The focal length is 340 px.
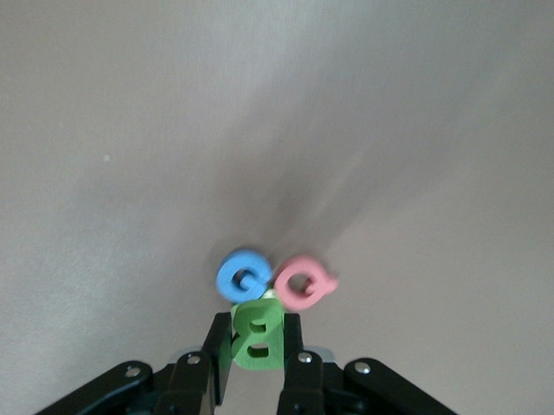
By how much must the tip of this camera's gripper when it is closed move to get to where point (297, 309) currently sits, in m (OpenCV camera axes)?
(0.023, 0.007, 0.058)

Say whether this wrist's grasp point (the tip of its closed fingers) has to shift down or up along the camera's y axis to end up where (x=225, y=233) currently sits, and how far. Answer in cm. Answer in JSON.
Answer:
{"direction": "up", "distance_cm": 4.5}

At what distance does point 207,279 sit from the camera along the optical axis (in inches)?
8.22

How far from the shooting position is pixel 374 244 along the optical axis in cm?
21.6

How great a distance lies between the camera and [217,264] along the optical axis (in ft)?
0.68

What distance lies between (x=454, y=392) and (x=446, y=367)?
0.089 feet

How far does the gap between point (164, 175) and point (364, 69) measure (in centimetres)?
12.7

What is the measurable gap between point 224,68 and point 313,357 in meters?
0.15

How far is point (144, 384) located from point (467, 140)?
0.21 meters

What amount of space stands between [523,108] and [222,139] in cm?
18.4

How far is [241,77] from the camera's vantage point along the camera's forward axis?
0.592 ft

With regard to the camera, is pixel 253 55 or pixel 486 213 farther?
pixel 486 213

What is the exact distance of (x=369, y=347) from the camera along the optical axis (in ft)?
0.78

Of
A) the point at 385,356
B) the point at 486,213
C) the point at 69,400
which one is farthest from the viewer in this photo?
the point at 385,356

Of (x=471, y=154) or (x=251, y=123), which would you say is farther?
(x=471, y=154)

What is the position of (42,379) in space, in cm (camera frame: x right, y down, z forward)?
(-15.1, 10.9, 21.2)

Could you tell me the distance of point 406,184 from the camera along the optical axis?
0.683ft

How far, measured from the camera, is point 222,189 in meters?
0.20

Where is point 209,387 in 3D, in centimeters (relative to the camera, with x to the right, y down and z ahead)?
(-2.3, 5.9, 10.9)

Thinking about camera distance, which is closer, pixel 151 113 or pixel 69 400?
pixel 69 400

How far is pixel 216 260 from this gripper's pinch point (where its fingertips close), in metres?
0.06

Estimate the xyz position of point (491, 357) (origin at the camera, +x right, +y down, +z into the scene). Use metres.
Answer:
(0.163, 0.114, 0.254)

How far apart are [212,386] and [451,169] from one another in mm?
183

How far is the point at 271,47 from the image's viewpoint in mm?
178

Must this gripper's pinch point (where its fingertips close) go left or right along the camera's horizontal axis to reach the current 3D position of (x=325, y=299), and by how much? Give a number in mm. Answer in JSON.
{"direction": "right", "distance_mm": 41}

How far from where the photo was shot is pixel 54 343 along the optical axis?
0.21m

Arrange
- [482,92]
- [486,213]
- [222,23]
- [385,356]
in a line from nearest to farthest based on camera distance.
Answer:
[222,23], [482,92], [486,213], [385,356]
